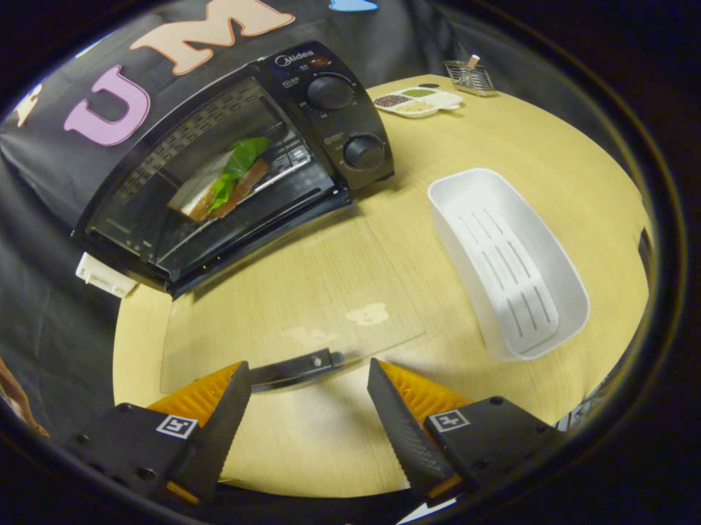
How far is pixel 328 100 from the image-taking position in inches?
5.17

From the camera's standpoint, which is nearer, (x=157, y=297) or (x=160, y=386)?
(x=160, y=386)

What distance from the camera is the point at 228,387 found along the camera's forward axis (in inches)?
3.68

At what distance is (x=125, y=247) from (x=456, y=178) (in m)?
0.336

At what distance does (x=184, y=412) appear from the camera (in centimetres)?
6.1

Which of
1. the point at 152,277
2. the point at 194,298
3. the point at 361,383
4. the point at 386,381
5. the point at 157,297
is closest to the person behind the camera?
the point at 386,381

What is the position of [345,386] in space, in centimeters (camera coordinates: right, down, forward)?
(0.0, 10.8, 15.9)

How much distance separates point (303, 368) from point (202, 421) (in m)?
0.082

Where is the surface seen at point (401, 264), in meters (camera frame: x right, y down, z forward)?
(0.043, 0.002, 0.201)

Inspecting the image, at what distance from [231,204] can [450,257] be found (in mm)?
205

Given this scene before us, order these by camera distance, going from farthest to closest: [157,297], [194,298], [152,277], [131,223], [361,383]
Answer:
[157,297], [194,298], [152,277], [131,223], [361,383]

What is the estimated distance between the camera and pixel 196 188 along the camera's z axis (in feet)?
0.600

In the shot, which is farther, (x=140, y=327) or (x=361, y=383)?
(x=140, y=327)

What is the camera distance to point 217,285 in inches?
9.91

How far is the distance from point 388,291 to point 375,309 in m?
0.020

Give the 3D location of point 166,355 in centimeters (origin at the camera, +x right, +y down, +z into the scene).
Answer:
(-23.2, 13.9, 21.9)

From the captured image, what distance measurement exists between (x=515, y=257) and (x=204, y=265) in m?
0.314

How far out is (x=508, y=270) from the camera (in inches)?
6.48

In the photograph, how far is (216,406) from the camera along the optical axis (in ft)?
0.242

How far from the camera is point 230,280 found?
249 mm

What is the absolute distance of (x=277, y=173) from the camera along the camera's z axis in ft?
0.660

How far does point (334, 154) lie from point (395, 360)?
0.630 ft

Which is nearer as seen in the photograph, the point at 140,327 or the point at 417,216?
the point at 417,216
